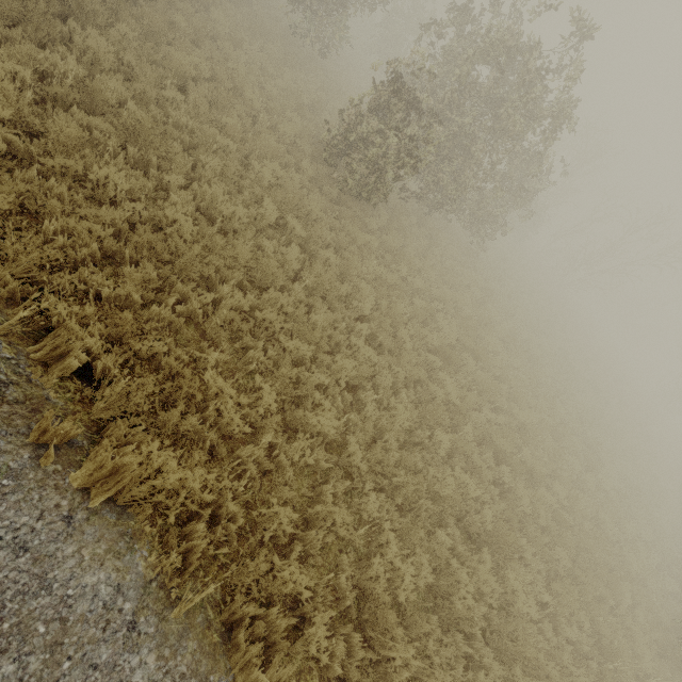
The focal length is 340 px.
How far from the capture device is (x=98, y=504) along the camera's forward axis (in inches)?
122

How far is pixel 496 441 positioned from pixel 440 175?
9423 millimetres

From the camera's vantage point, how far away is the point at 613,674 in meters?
6.40

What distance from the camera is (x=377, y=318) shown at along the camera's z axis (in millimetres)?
8117

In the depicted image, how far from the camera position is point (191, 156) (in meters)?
7.46

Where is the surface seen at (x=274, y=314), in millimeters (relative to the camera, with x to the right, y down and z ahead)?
(-1083, -425, 5547)

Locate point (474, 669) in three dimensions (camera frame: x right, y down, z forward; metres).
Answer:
(2.02, 4.97, 5.15)

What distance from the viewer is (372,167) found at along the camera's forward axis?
33.3ft

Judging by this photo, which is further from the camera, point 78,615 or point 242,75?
point 242,75

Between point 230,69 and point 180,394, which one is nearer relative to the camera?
point 180,394

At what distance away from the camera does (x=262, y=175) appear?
28.5 feet

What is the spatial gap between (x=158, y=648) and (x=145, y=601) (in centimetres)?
36

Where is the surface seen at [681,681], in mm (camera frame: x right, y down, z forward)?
(8354, 8354, 8367)

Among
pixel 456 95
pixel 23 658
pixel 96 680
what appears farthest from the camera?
pixel 456 95

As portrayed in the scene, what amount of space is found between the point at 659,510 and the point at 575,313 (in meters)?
24.4

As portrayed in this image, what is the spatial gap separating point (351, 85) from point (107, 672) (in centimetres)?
2647

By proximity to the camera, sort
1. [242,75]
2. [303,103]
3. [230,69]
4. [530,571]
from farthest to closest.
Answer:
[303,103] > [230,69] > [242,75] > [530,571]

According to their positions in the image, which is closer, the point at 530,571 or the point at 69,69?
the point at 69,69

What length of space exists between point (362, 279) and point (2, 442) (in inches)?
292

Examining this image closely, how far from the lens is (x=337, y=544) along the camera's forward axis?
453 cm

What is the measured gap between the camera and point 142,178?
5508mm
